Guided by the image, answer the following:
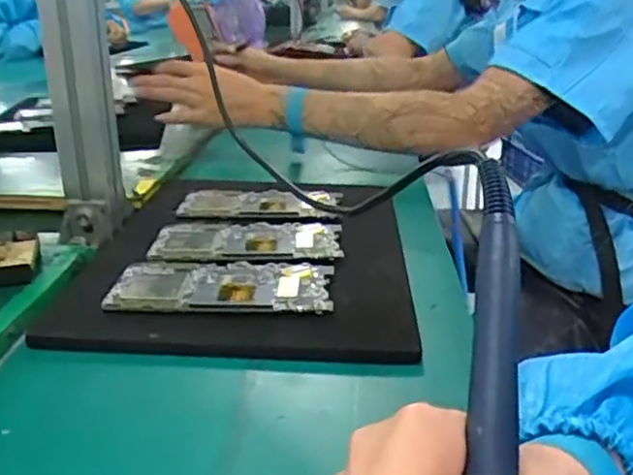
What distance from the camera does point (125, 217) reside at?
1.906 ft

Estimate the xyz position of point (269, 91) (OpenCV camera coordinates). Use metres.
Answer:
(-0.061, -0.187, 0.834)

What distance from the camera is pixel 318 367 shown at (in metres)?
0.40

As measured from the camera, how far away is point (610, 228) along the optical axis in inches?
35.03

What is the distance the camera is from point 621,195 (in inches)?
35.88

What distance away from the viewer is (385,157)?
0.83 metres

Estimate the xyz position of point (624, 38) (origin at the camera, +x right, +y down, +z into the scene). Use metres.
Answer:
(0.349, -0.225, 0.736)

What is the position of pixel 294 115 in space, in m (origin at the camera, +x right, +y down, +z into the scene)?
(-0.029, -0.160, 0.853)

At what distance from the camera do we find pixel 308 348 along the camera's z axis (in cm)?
40.7

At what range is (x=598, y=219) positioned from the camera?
893 mm

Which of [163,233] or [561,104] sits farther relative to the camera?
[561,104]

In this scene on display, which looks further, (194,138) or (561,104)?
(194,138)

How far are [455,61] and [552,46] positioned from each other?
0.36 m

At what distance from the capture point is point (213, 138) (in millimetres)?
892

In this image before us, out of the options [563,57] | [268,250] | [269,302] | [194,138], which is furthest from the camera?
[194,138]

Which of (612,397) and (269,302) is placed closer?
(612,397)

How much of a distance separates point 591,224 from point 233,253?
1.898ft

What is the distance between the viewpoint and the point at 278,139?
833 millimetres

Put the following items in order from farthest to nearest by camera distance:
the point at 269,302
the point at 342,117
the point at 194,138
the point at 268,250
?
the point at 194,138 → the point at 342,117 → the point at 268,250 → the point at 269,302

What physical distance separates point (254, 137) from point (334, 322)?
0.43 m

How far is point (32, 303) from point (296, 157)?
1.511 ft

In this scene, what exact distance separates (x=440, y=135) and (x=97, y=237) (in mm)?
404

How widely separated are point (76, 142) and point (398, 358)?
1.260 ft
